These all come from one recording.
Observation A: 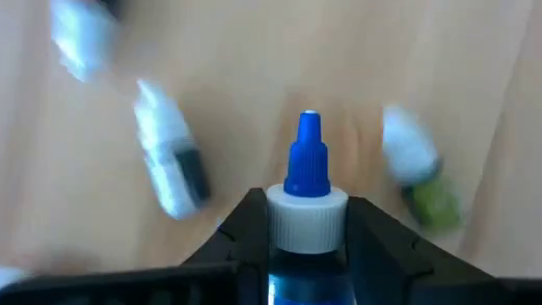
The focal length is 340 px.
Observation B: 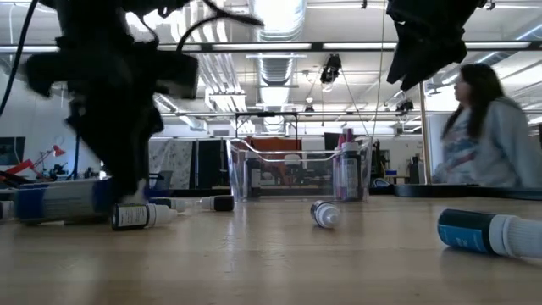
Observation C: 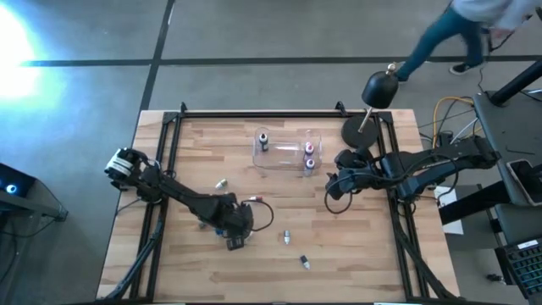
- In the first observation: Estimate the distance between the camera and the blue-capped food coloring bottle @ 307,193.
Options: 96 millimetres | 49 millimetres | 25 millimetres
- 96 millimetres
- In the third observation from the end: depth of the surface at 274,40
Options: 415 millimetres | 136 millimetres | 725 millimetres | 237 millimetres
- 136 millimetres
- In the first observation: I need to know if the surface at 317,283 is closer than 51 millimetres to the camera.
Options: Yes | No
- No
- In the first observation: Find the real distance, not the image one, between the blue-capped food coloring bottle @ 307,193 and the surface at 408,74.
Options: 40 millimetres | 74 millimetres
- 74 millimetres
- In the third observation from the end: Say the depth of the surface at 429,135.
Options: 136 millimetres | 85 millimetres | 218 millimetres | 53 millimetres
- 136 millimetres
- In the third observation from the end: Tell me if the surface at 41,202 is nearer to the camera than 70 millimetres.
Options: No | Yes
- No
